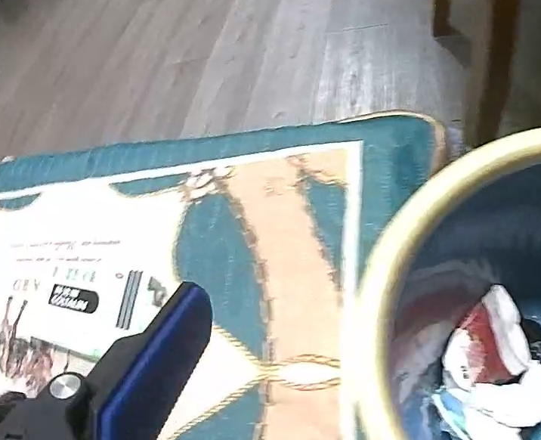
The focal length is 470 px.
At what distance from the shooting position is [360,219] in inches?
11.88

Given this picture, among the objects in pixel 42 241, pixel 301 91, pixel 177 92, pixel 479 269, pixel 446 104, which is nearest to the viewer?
pixel 479 269

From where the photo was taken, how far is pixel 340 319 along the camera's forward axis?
0.277 metres

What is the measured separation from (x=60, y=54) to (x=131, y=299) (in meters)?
1.103

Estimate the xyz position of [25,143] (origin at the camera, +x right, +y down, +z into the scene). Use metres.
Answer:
(-0.604, -0.156, 1.000)

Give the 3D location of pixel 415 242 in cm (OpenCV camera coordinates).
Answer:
(8.1, 1.3, 25.3)

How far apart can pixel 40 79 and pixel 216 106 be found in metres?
0.692

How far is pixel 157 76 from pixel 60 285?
64.2 cm

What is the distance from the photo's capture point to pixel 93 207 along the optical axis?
0.418 m

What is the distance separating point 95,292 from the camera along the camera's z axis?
1.125 feet

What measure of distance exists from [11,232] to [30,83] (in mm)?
898

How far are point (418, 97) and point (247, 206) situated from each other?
40.4 centimetres

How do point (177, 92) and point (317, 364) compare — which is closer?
point (317, 364)

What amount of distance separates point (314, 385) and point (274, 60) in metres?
0.650

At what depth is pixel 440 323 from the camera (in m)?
0.371

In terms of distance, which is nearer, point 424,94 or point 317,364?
point 317,364

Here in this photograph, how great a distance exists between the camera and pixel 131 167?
0.421 metres

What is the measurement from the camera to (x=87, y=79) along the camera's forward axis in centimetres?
102.4

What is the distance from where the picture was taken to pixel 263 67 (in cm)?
79.6

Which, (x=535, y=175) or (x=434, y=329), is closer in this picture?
(x=535, y=175)

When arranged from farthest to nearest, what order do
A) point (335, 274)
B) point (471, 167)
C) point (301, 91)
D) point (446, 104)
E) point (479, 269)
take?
point (301, 91) > point (446, 104) > point (479, 269) > point (335, 274) > point (471, 167)

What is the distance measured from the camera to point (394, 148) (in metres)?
0.324

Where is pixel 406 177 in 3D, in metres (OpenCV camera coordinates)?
(0.095, -0.030, 0.314)
